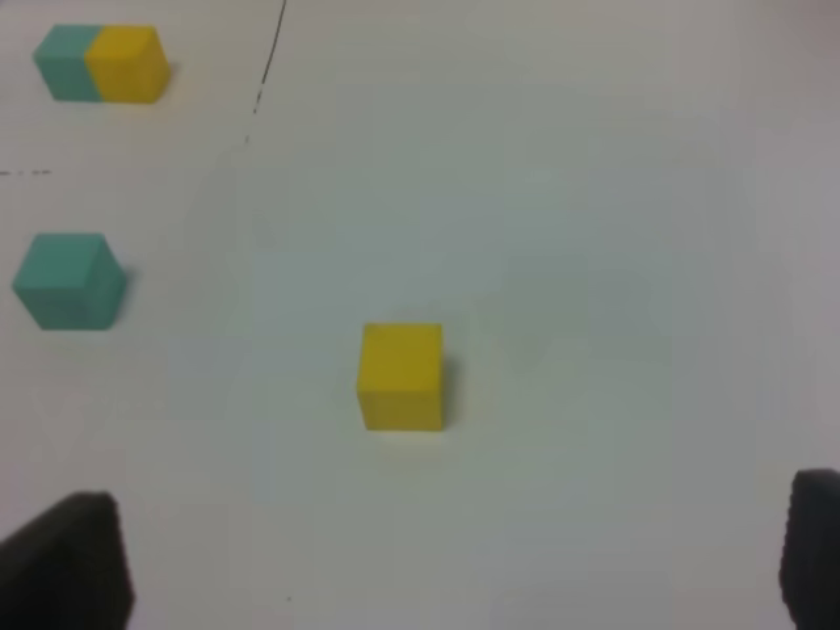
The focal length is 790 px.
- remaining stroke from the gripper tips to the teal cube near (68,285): 308 mm
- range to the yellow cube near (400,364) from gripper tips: 267 mm
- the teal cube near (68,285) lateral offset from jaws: 192 mm left
